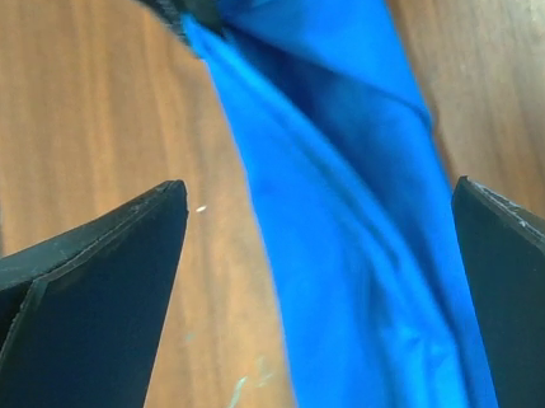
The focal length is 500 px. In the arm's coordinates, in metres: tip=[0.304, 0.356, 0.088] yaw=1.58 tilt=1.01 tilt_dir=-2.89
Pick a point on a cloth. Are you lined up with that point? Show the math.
Cloth: at (328, 113)
Spot straight below the gripper: (375, 186)
Gap right in the image: about -0.023 m
Gap up in the image: about 0.031 m
Image right, in the arm's axes = (cos(yaw), sin(yaw)) = (cos(1.58), sin(1.58)) = (-0.009, 1.000)
Image up, in the arm's axes = (-sin(yaw), cos(yaw)) = (-1.000, -0.009)
Move = gap right * image right + gap up * image up = -0.023 * (-0.009, 1.000) + 0.031 * (-1.000, -0.009) = (-0.031, -0.023) m
Target = tip + move = (0.304, 0.356) + (-0.031, -0.023) = (0.273, 0.333) m
Distance to move = sqrt((-0.031)^2 + (-0.023)^2) = 0.039 m
Lined up (within 0.02 m)? 0.039 >= 0.02, so no
